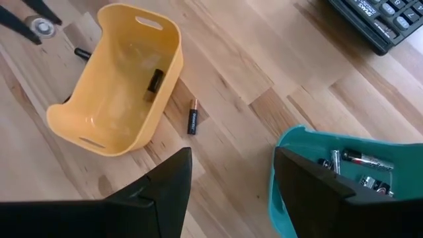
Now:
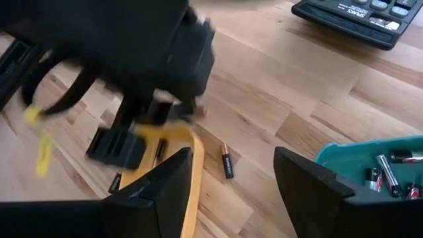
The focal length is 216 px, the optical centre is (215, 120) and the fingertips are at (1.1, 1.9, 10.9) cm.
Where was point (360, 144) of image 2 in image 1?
[323, 134]
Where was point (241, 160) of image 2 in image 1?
[208, 120]
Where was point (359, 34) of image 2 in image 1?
[361, 30]
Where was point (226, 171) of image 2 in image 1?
[189, 126]
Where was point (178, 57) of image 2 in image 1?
out of view
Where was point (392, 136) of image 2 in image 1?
[351, 135]
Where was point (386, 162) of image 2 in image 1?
[338, 157]
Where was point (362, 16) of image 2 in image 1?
[369, 15]
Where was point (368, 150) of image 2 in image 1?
[327, 142]
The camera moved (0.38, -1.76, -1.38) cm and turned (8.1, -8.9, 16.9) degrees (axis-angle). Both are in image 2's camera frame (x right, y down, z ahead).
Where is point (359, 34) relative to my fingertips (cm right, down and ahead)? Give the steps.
In image 1: (361, 30)
Lens distortion: small
With the camera's turn undone = (361, 30) rotated by (-8.1, 8.9, -16.9) degrees = (372, 11)
Parallax in y = 11 - 34 = -23 px
Pixels from centre = 11 - 120 = -109 px
Depth = (focal length * move down - pixels from centre * move ahead) / parallax = (216 * (-1.76) - (-109) * (-1.38)) / (-23) = (-380.16 - 150.42) / (-23) = -530.58 / (-23) = 23.1 cm
Right of the camera: about 15.6 cm
Down from the camera: about -9.3 cm
From the fingertips = (right, down, depth) - fingertips = (15.6, -9.3, 23.1) - (1.1, 1.9, 10.9) = (14.5, -11.2, 12.2) cm
Between the fingers? no
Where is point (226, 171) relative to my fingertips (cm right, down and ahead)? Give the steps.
In image 1: (189, 126)
Lens distortion: small
With the camera's turn undone = (189, 126) rotated by (-8.1, 8.9, -16.9) degrees = (230, 159)
Parallax in y = 159 - 171 = -12 px
Pixels from centre = 159 - 120 = 39 px
Depth = (focal length * move down - pixels from centre * move ahead) / parallax = (216 * (-1.76) - 39 * (-1.38)) / (-12) = (-380.16 - (-53.82)) / (-12) = -326.34 / (-12) = 27.2 cm
Right of the camera = (x - centre x) * depth / focal length = (226 - 215) * 27.2 / 216 = 1.4 cm
Down from the camera = (y - centre y) * depth / focal length = (171 - 120) * 27.2 / 216 = 6.4 cm
From the fingertips = (right, down, depth) - fingertips = (1.4, 6.4, 27.2) - (1.1, 1.9, 10.9) = (0.3, 4.5, 16.3) cm
Between the fingers? no
